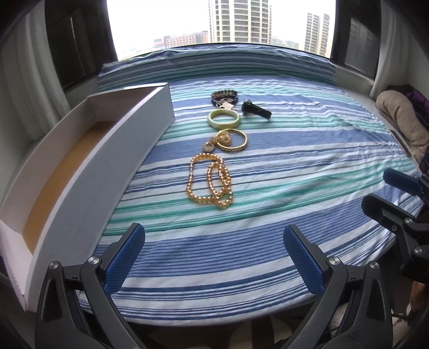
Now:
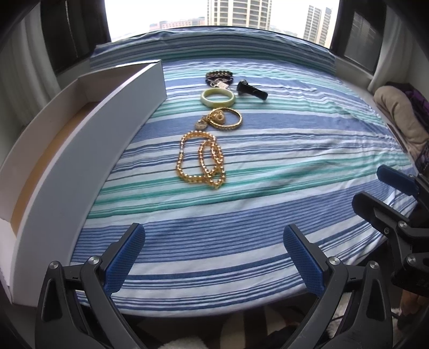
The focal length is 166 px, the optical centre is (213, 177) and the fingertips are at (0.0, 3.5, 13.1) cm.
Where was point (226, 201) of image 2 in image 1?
[234, 220]
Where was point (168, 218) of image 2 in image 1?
[180, 236]
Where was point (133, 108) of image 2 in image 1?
[143, 131]
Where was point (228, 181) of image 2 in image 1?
[235, 201]
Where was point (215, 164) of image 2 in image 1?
[223, 186]
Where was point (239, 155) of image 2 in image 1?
[245, 176]
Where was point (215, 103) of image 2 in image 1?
[221, 125]
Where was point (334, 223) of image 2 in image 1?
[336, 236]
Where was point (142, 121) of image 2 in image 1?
[153, 143]
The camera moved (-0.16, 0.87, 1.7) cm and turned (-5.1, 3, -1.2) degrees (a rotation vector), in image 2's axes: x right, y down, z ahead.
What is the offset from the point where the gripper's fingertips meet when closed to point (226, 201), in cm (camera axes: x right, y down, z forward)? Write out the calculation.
In image 1: (234, 220)
Lens distortion: small
With the camera's turn undone = (234, 220) rotated by (5.1, -3, 1.2) degrees = (224, 205)
Disparity in y = 205 - 201 = 4 px, too small to triangulate
Estimated depth ~ 20.3 cm
Right of the camera = (x - centre x) * depth / focal length = (226 - 213) * 20.3 / 166 = 1.6 cm
Down from the camera = (y - centre y) * depth / focal length = (201 - 177) * 20.3 / 166 = 2.9 cm
From the fingertips = (right, down, depth) - fingertips = (1.6, 2.9, 20.3) - (0.0, 3.5, 13.1) = (1.6, -0.6, 7.2) cm
Between the fingers? no
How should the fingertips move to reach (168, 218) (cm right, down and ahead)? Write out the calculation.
In image 1: (180, 236)
Lens distortion: small
With the camera's turn undone = (180, 236) rotated by (5.1, -3, 1.2) degrees = (171, 220)
Disparity in x = 171 - 168 = 3 px, too small to triangulate
Estimated depth ~ 18.9 cm
Right of the camera ~ -5.4 cm
Down from the camera ~ 5.0 cm
From the fingertips = (right, down, depth) - fingertips = (-5.4, 5.0, 18.9) - (0.0, 3.5, 13.1) = (-5.4, 1.5, 5.8) cm
Between the fingers? no
